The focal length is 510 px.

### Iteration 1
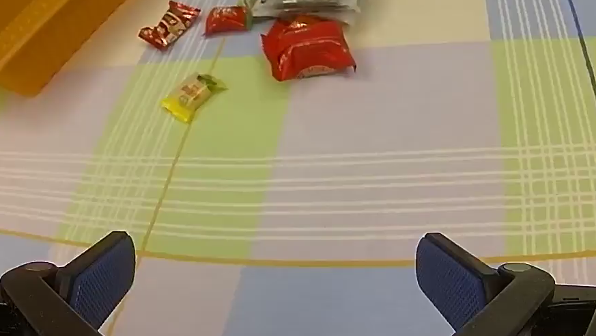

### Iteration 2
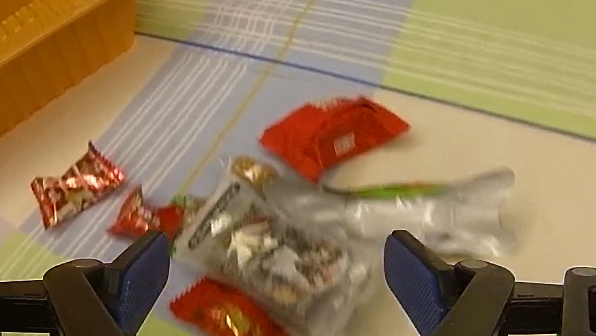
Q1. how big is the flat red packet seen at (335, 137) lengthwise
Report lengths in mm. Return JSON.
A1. {"value_mm": 61}

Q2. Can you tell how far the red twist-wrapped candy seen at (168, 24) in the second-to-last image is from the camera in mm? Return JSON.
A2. {"value_mm": 445}

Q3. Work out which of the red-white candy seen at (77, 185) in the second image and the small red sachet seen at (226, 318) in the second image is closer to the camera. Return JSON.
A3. {"value": "small red sachet"}

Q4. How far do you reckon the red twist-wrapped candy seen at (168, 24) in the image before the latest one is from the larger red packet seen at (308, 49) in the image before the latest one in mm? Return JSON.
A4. {"value_mm": 151}

